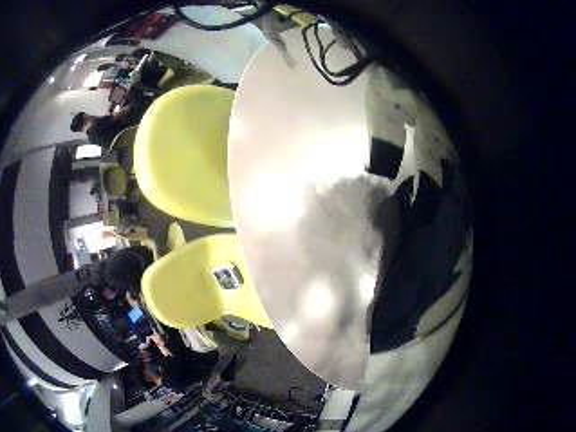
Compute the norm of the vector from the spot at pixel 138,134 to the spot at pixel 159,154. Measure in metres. 0.089 metres
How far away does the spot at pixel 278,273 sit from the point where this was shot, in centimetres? 19.1 centimetres
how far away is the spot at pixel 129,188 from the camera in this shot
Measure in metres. 1.141 metres
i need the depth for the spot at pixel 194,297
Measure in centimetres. 48.5 centimetres
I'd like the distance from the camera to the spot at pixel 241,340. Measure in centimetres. 111.7 centimetres
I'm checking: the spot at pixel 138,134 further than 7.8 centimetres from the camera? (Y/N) Y
